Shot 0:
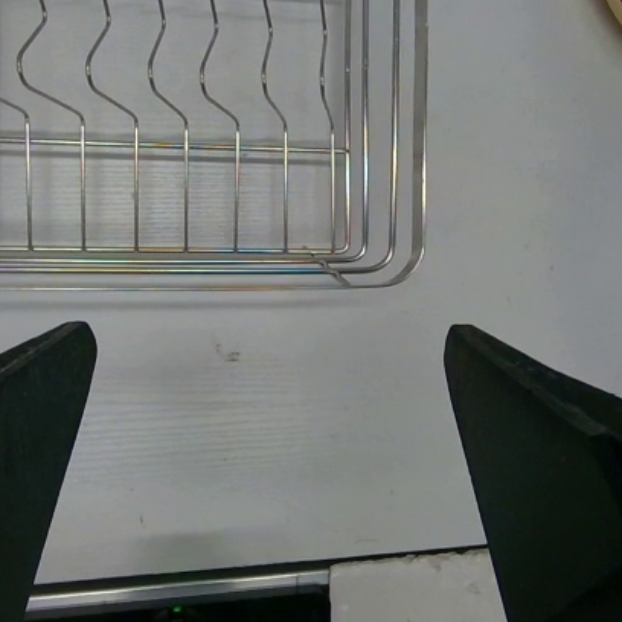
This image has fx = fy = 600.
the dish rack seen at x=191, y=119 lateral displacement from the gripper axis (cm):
left 5.9
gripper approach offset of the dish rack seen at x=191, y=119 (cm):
23.0
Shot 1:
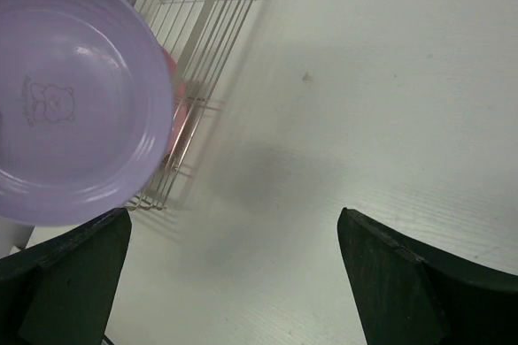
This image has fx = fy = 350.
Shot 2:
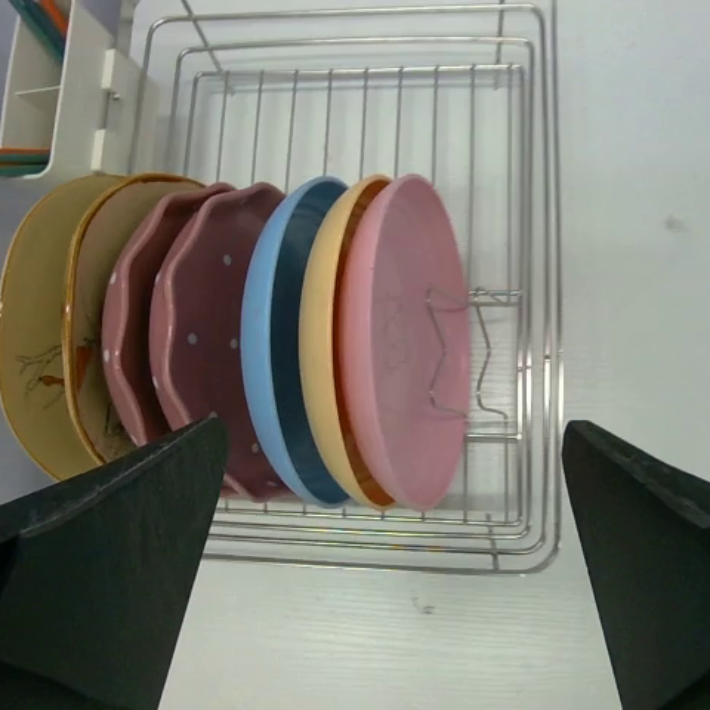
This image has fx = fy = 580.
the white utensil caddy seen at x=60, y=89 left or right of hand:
left
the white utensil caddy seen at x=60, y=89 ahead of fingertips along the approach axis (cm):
28.4
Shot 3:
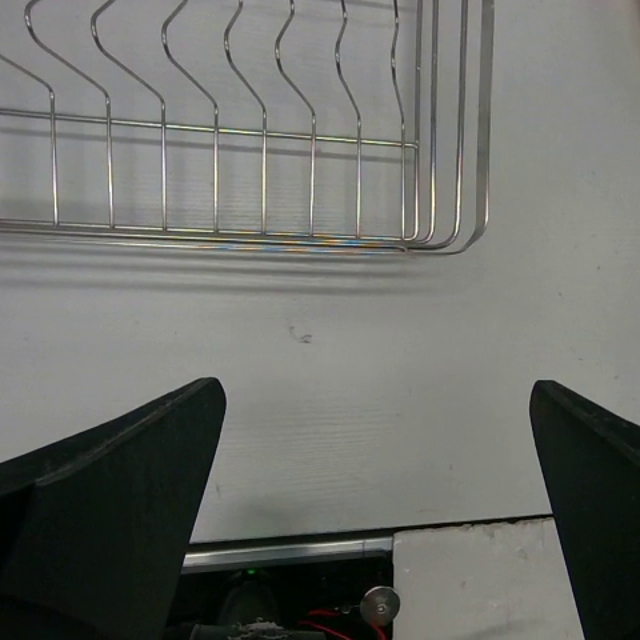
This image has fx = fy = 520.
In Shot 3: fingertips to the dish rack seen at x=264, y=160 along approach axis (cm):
22.2
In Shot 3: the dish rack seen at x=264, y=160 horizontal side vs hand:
left
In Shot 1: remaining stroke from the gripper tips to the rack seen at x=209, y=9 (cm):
35.9
